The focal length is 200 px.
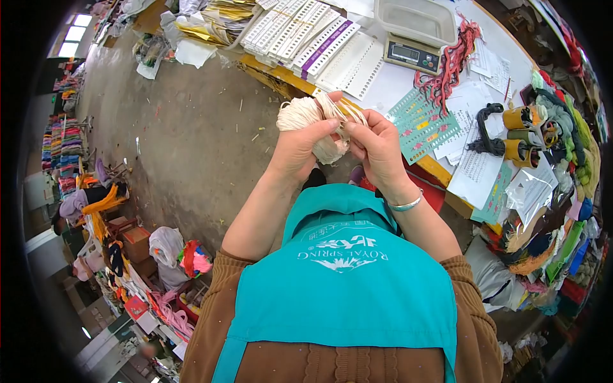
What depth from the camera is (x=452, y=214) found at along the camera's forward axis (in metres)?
1.155

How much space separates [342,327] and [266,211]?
208mm

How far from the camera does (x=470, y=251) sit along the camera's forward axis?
1.173 metres

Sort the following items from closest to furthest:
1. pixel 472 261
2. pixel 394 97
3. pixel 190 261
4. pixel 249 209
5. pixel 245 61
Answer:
pixel 249 209 < pixel 394 97 < pixel 245 61 < pixel 472 261 < pixel 190 261

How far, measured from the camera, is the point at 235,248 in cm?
31.6

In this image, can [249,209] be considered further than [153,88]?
No

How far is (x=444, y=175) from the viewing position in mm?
594

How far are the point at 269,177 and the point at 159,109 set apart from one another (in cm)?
228.8

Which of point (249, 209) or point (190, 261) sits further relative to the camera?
point (190, 261)

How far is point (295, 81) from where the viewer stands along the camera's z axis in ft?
2.041

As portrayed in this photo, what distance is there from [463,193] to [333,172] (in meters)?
0.879

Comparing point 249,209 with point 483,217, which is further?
point 483,217

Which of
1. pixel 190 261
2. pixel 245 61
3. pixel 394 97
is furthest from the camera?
pixel 190 261

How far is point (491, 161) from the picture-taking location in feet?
1.760

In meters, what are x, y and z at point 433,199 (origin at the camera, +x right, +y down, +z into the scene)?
(0.515, 0.055, 0.770)

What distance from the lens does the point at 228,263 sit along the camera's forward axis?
0.998 ft

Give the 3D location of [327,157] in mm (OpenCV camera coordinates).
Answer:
(17, -49, 319)

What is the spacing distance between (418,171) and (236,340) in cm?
83.5

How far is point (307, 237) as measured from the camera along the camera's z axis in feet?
0.988

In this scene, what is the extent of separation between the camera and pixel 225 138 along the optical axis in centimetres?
141.5

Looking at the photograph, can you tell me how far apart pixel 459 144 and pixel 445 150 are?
2.61 inches

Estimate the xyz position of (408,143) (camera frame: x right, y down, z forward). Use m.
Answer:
(0.305, -0.148, 0.598)

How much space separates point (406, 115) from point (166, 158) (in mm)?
2111
